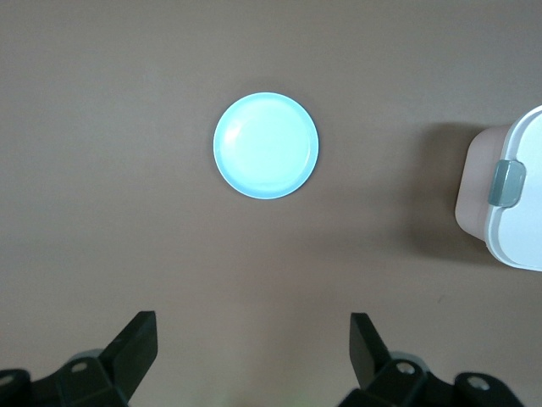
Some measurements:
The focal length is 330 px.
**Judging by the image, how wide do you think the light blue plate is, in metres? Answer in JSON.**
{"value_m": 0.186}

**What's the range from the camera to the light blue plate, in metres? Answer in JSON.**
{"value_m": 0.592}

